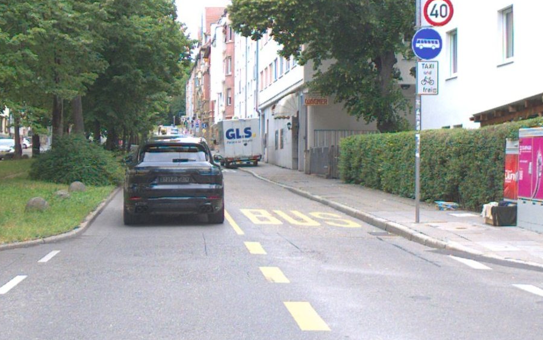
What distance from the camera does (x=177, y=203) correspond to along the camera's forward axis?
17.8 meters

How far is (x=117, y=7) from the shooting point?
98.7 feet

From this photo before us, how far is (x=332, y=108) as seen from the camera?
4930 centimetres

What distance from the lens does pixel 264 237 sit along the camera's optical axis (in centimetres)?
1672

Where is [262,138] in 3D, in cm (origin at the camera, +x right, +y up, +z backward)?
(-56, 179, -5798)

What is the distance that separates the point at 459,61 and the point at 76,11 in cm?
1292

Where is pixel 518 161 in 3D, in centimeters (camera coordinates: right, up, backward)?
(469, 15, -1878)

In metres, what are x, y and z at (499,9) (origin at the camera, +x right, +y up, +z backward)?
(6.78, 4.54, -29.11)

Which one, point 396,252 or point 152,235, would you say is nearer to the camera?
point 396,252

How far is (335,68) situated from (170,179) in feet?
76.3

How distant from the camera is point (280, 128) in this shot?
187ft

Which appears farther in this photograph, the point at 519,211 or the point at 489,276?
the point at 519,211

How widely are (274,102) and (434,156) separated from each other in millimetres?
35279

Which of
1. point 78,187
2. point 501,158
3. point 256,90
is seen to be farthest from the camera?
point 256,90

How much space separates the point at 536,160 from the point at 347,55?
935 inches

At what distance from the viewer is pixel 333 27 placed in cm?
4403

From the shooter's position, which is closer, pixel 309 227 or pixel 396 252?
pixel 396 252

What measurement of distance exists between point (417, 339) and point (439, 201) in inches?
691

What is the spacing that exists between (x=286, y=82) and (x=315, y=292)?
4397 centimetres

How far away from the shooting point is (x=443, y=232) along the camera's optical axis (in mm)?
17202

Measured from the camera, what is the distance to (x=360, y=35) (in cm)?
4154

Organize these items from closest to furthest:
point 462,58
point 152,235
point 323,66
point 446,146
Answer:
point 152,235, point 446,146, point 462,58, point 323,66

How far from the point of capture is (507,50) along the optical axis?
2919cm
